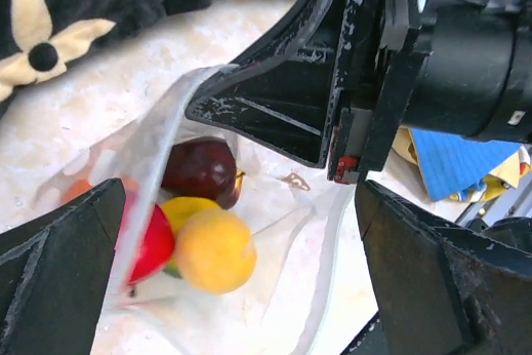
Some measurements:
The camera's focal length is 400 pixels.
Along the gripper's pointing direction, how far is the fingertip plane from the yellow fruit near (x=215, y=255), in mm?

Something like 46 millimeters.

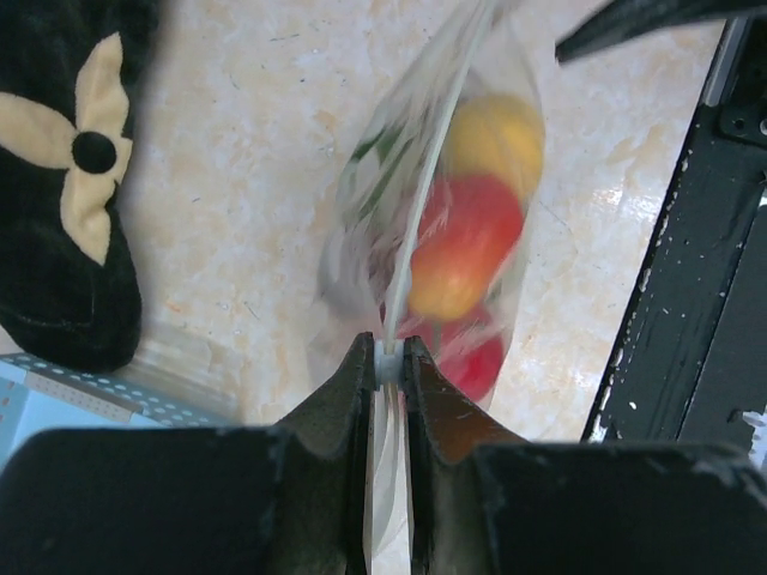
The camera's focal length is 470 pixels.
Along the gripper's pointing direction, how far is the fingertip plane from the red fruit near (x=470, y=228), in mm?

Something like 82 millimeters.

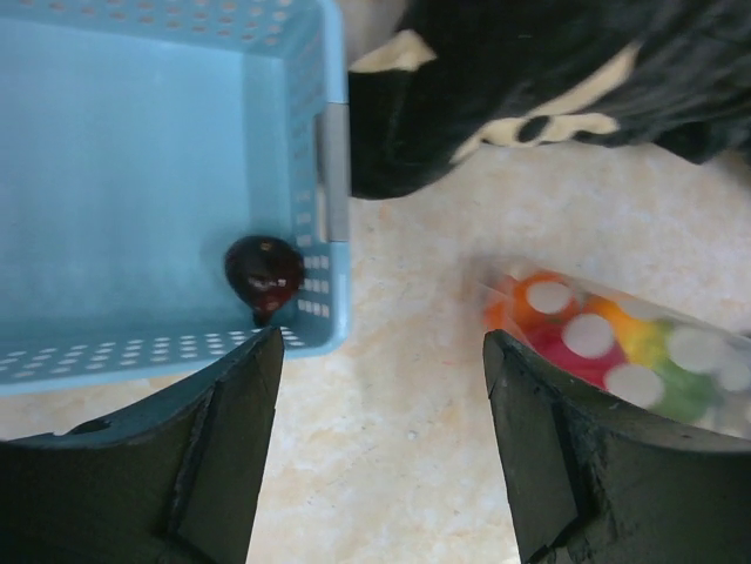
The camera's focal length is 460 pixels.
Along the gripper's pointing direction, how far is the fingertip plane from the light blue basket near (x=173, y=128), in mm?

Something like 189 millimeters.

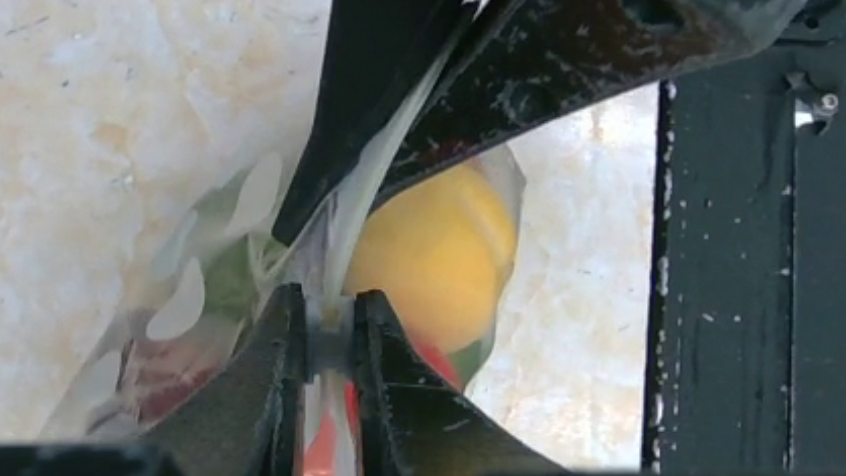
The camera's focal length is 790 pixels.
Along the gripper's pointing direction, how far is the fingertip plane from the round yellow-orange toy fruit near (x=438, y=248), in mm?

Something like 51 millimeters.

